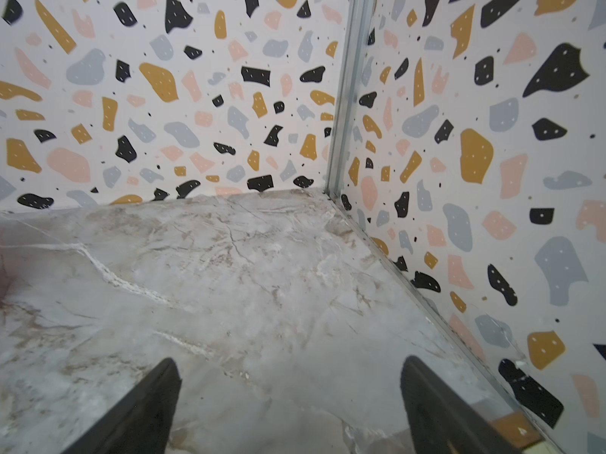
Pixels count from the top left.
1. Which one is less deep in the scene, the point at <149, 51> or the point at <584, 226>?
The point at <584, 226>
2. In this image, is the point at <50, 44> over 14 centimeters away from the camera? (Y/N)
Y
3. How much distance lies between the point at <448, 184> and the point at <50, 44>, point to point, in centimetres?
58.1 centimeters
4. Let me know the depth of the point at <296, 191>. (in centimetres)
54.0 centimeters
5. Between the point at <448, 184> and the point at <307, 143>, what's closest to the camera?
The point at <448, 184>
6. At what distance from the camera does the point at <407, 437> appear, in centimetres?
20.8 centimeters
